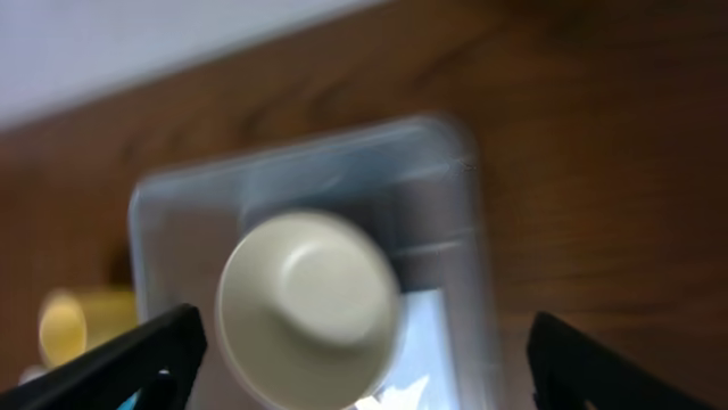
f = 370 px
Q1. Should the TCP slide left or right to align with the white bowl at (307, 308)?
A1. left

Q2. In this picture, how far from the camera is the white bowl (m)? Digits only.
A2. 0.38

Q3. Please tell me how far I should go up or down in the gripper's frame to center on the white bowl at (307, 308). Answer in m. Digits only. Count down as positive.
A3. 0.19

